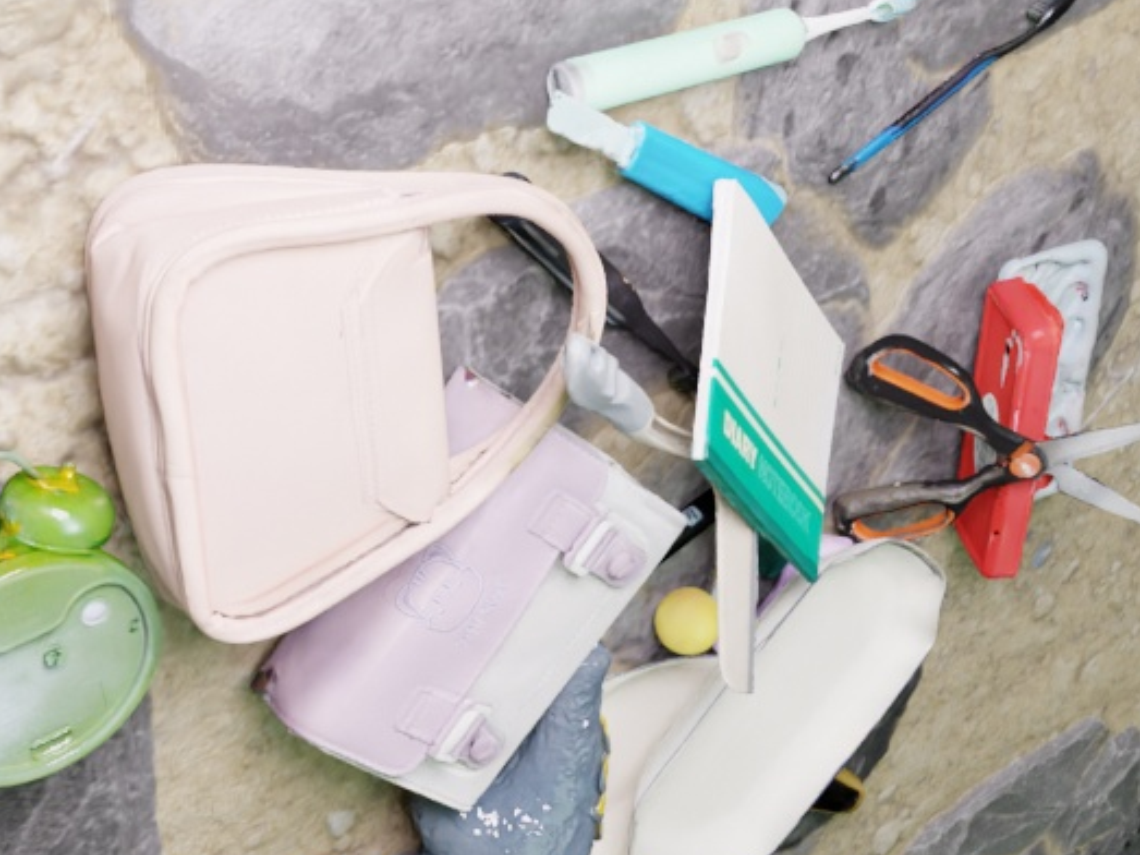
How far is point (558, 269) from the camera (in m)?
1.002
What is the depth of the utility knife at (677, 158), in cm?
97.8
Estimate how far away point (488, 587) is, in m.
0.965
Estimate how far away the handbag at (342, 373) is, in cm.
86.5
